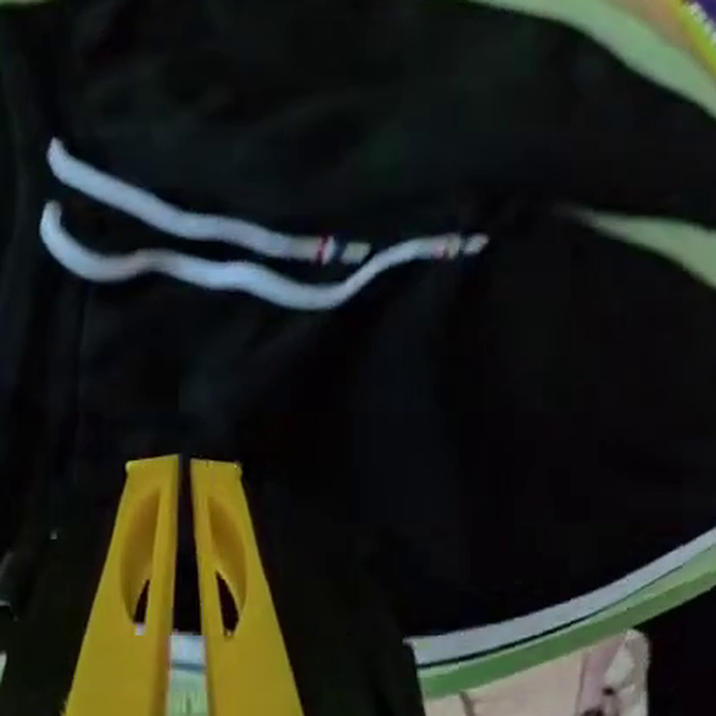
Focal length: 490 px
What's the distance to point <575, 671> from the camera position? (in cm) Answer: Approximately 88 cm.
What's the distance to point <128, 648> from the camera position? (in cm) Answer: Approximately 6 cm.
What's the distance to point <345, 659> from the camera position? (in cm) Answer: Approximately 7 cm.
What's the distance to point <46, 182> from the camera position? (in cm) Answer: Approximately 19 cm.
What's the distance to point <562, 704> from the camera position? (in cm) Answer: Approximately 86 cm.
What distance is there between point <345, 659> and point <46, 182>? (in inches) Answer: About 9 in.
